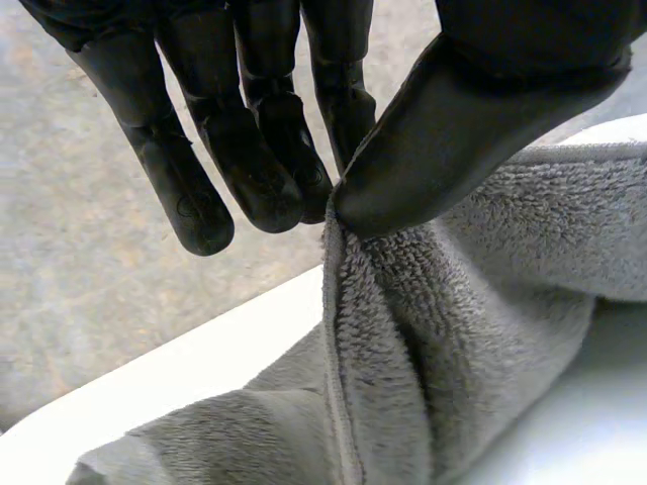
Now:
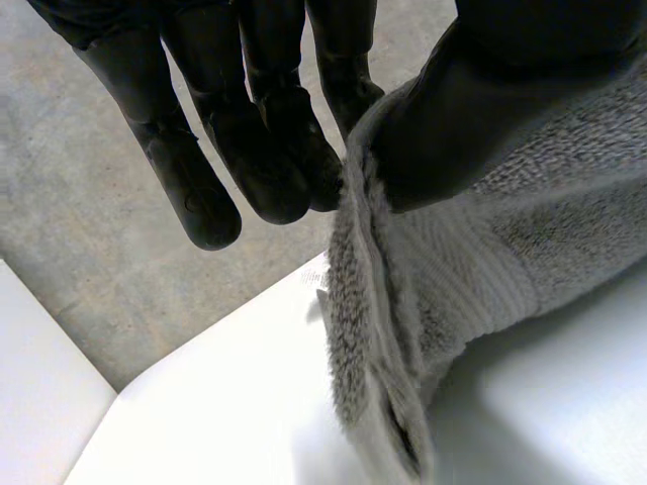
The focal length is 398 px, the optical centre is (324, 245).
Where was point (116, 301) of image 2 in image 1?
[18, 337]
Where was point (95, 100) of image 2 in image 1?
[29, 140]
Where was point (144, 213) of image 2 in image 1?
[62, 253]
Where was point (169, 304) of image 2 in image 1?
[75, 344]
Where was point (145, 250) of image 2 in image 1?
[58, 288]
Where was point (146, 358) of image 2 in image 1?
[41, 397]
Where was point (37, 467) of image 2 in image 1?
out of view
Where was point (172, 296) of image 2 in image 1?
[79, 336]
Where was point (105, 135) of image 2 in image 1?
[34, 175]
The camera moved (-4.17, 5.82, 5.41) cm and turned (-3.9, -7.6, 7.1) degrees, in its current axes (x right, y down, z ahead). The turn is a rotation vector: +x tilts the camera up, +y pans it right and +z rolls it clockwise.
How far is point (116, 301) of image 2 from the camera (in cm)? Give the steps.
Match in image 1: (18, 337)
Lens distortion: small
With the camera's turn undone = (18, 337) rotated by (3.9, 7.6, -7.1) degrees = (109, 333)
Disparity in y = 333 - 301 = 32 px
Pixels from centre = 333 - 245 = 88 px
Depth = (focal length · move down - pixels from centre · move ahead) / disparity = (398 · 5.82 - 88 · 5.41) / 32 = (2316.36 - 476.08) / 32 = 1840.28 / 32 = 57.5 cm
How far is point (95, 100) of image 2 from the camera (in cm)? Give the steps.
Match in image 1: (29, 140)
Lens distortion: small
With the camera's turn undone = (29, 140) rotated by (3.9, 7.6, -7.1) degrees = (89, 153)
Disparity in y = 153 - 100 = 53 px
Pixels from centre = 153 - 245 = -92 px
Depth = (focal length · move down - pixels from centre · move ahead) / disparity = (398 · 5.82 - (-92) · 5.41) / 53 = (2316.36 - (-497.72)) / 53 = 2814.08 / 53 = 53.1 cm
